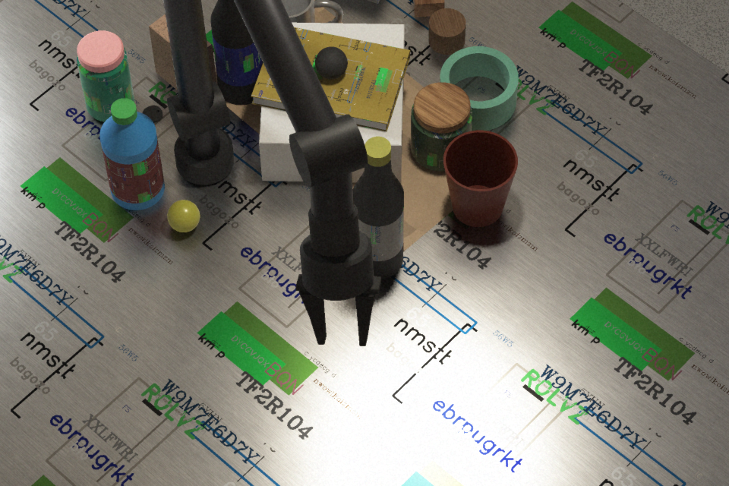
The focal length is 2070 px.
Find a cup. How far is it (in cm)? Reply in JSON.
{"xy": [479, 175], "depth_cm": 254.9}
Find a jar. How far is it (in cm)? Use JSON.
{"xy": [438, 122], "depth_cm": 250.2}
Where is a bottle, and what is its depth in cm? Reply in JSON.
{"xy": [381, 208], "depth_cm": 237.2}
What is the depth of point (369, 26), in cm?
260.1
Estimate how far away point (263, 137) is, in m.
2.51
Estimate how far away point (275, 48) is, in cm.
200.9
